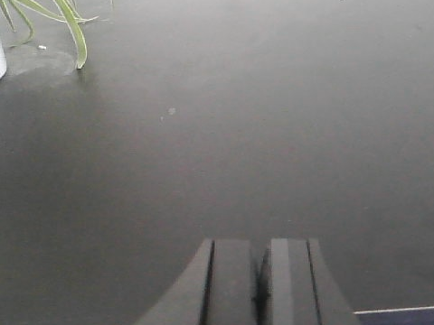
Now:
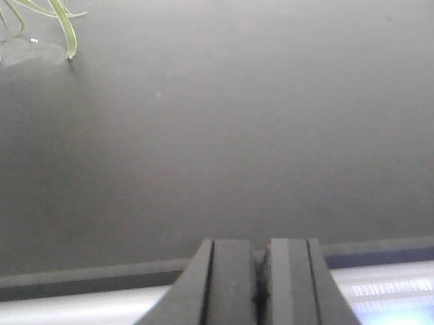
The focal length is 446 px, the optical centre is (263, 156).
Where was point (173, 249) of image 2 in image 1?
hidden
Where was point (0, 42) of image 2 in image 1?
[7, 49]
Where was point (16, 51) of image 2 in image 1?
[24, 59]
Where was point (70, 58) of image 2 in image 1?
[79, 67]
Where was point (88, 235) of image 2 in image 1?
[92, 278]
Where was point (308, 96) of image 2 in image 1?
[335, 114]
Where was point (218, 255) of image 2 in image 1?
on the gripper
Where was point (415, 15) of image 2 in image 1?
out of view
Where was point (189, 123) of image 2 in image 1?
[205, 144]
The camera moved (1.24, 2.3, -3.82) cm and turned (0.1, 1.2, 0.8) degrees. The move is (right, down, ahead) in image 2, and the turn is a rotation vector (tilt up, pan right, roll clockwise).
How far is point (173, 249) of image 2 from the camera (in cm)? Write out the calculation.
Same point in image 1: hidden, so can't triangulate
Depth ≈ 30.0 cm
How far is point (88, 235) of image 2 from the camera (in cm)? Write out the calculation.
Same point in image 1: (92, 278)
Lens distortion: small
Corrected for the turn = (92, 278) rotated by (-0.1, -1.2, -0.8) degrees = (83, 282)
Shift in y = 282 - 235 = 47 px
Pixels from centre = 282 - 156 = 126 px
Depth = (focal length × move down - pixels from centre × move ahead) / shift = (446 × 2.3 - 126 × (-3.82)) / 47 = (1025.8 - (-481.32)) / 47 = 1507.12 / 47 = 32.1 cm
